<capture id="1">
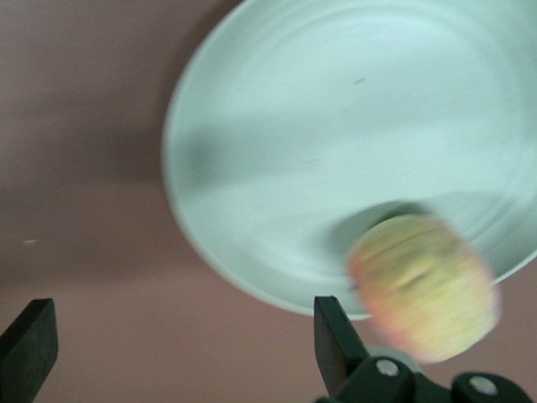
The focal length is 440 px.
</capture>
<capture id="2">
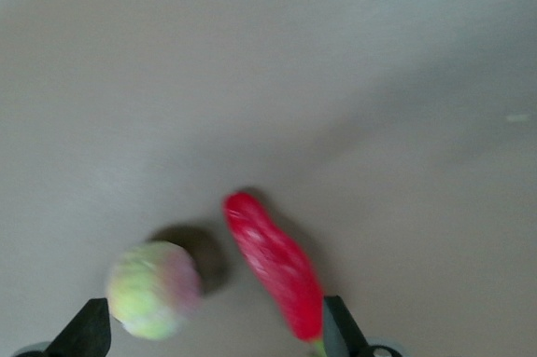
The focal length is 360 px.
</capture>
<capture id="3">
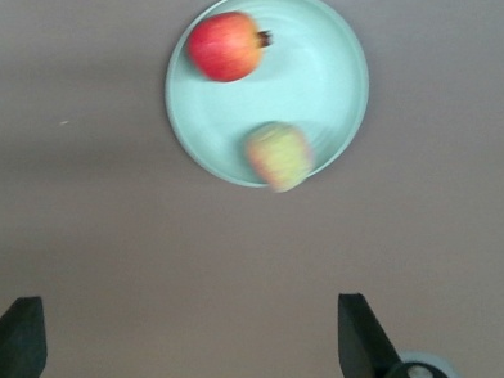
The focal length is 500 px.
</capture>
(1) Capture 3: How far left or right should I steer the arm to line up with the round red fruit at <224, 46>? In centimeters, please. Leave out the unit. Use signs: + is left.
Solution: -1.4
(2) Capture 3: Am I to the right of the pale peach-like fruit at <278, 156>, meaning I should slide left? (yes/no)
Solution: No.
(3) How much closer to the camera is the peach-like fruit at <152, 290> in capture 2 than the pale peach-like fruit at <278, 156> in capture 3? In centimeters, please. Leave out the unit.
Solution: 26.3
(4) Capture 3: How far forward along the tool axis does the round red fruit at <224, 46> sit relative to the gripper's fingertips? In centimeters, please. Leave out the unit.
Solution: 37.2
